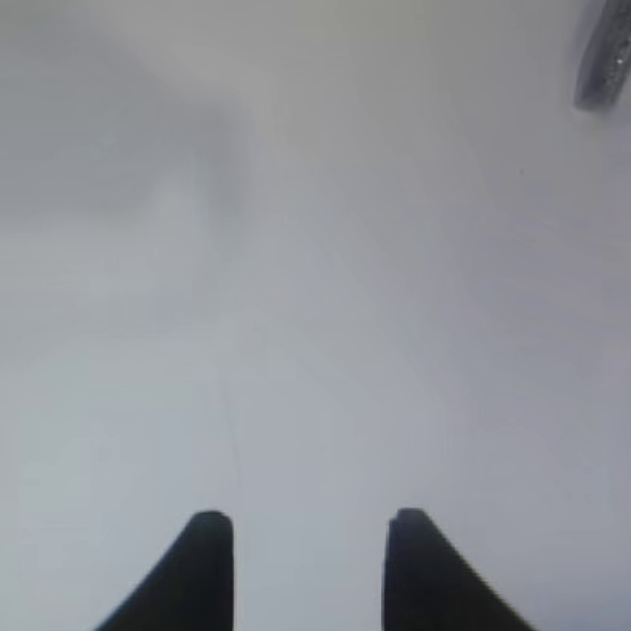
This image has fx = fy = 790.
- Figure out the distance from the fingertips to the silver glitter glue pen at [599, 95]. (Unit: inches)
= 10.4
